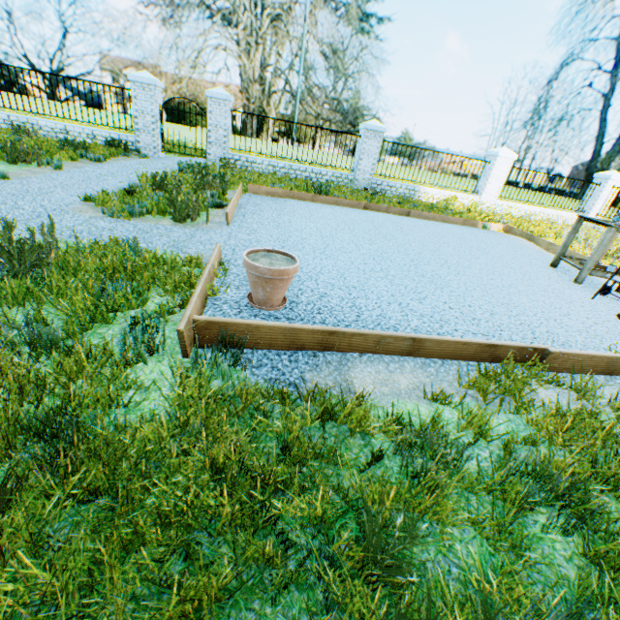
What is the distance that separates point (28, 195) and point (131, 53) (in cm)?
6291

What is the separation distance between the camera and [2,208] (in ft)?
13.7

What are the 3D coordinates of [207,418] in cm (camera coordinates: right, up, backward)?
(-55, -58, -167)

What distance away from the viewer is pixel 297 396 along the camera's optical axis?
85.1 inches

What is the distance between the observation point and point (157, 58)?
50.1 m

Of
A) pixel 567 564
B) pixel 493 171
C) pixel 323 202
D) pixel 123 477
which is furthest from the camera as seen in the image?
pixel 493 171

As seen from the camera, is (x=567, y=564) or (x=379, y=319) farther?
(x=379, y=319)

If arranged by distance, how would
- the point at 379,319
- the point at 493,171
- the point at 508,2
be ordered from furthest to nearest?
the point at 508,2
the point at 493,171
the point at 379,319

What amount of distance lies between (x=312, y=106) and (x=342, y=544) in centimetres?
6851

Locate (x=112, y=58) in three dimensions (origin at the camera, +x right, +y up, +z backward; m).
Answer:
(-30.64, 39.08, -48.19)

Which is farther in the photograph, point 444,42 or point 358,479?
point 444,42

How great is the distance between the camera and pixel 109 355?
208cm

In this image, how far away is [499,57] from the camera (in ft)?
163

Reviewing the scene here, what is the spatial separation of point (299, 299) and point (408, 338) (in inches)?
43.9

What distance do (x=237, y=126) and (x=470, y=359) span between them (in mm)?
67429

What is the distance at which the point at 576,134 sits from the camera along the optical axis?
165ft

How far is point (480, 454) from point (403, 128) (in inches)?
2695

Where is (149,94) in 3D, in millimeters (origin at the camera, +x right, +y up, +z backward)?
(-5305, 7132, -10258)

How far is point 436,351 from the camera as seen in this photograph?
268 cm

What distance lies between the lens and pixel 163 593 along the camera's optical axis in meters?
1.18

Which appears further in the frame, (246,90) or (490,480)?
(246,90)

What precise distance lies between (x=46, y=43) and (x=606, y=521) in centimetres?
7001

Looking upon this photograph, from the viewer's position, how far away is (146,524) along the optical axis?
1.29 m
